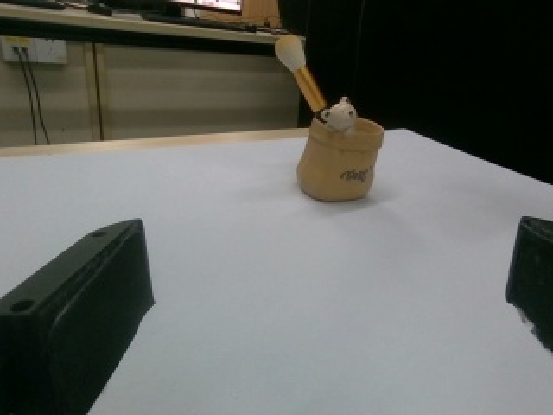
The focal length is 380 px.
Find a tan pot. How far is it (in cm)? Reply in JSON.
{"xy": [334, 170], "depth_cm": 37.3}
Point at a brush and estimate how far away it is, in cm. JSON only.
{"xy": [289, 45], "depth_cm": 35.0}
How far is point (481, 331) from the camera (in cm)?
24.8
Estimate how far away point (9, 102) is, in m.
1.22
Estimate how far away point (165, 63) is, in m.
1.48
